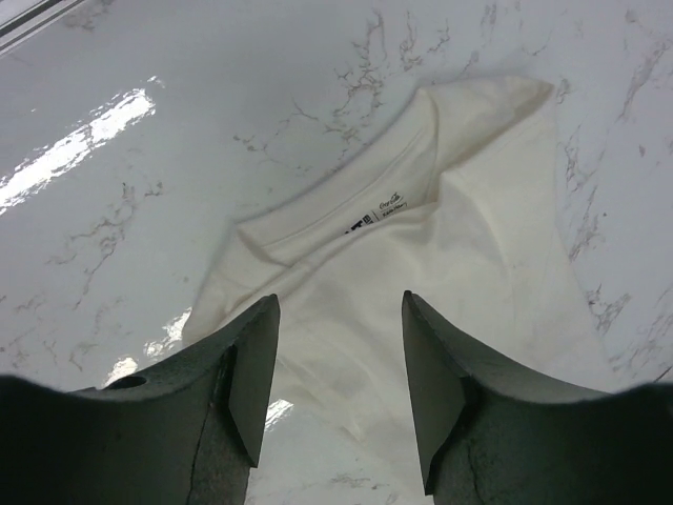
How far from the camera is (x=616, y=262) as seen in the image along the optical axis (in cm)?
39.4

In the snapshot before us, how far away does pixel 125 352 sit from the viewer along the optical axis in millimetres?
260

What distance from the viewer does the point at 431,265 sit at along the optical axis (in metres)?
0.298

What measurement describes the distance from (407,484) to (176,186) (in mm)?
343

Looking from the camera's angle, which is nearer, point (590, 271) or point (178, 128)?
point (178, 128)

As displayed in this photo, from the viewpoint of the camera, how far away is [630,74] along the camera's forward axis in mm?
326

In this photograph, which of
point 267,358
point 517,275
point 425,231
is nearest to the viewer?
point 267,358

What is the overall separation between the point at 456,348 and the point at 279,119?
0.632 feet

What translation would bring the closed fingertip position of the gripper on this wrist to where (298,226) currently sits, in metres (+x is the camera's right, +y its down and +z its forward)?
(-0.027, -0.036, 0.120)

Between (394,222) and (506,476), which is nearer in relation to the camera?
(506,476)

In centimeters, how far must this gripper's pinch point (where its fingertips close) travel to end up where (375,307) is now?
15.8

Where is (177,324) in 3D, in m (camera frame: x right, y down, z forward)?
(-0.107, 0.046, 0.265)

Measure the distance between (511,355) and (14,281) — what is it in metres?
0.377

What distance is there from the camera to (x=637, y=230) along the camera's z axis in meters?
0.390

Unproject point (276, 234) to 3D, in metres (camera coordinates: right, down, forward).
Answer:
(-0.043, -0.013, 0.266)

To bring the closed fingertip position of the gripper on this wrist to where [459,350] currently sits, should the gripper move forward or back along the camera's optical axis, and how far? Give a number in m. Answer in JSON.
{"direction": "back", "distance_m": 0.055}

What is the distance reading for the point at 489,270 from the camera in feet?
1.058

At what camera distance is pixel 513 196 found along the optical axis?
0.301m

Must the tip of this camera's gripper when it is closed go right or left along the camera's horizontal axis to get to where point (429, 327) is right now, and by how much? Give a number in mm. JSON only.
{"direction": "right", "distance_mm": 25}

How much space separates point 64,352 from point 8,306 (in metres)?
0.040

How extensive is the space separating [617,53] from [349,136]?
0.229 metres

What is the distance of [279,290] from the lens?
0.899ft

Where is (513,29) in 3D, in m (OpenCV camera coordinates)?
(0.117, -0.153, 0.279)

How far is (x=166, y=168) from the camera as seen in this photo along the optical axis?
0.233m

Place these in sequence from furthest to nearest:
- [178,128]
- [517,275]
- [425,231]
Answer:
[517,275], [425,231], [178,128]

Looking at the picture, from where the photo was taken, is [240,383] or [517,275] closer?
[240,383]

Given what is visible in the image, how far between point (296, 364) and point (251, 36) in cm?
20.9
